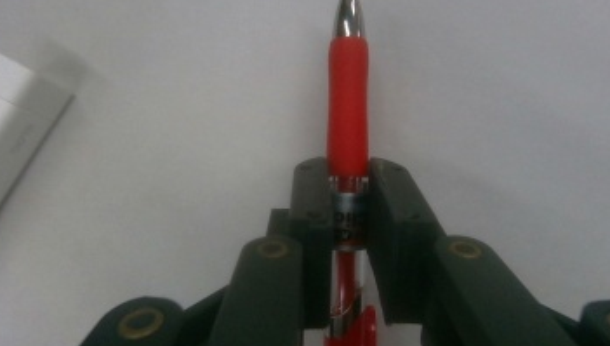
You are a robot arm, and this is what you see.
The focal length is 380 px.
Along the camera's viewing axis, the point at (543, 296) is 113 millimetres out.
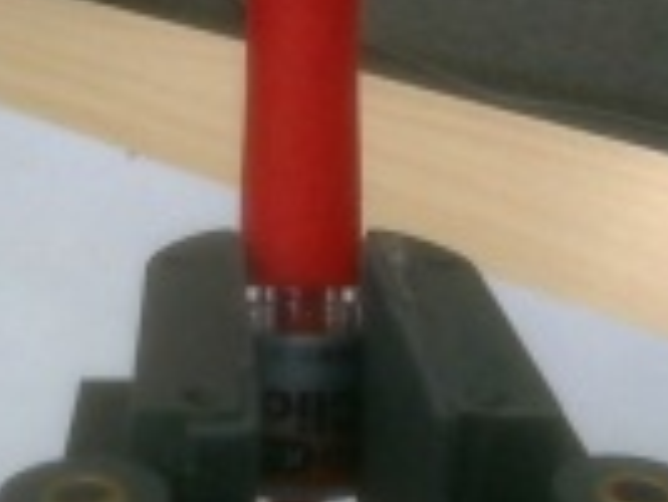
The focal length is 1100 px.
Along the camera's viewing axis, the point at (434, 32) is 1586 millimetres out.
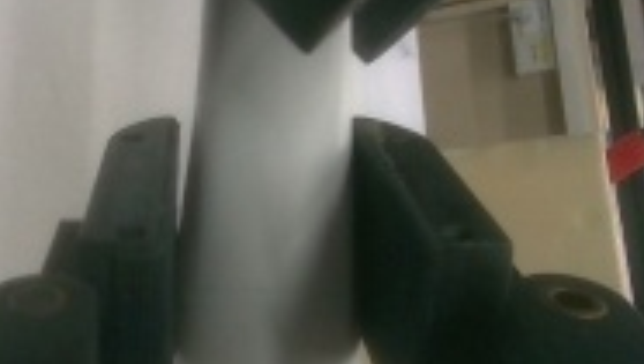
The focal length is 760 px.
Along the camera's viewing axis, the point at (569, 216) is 267 millimetres out.
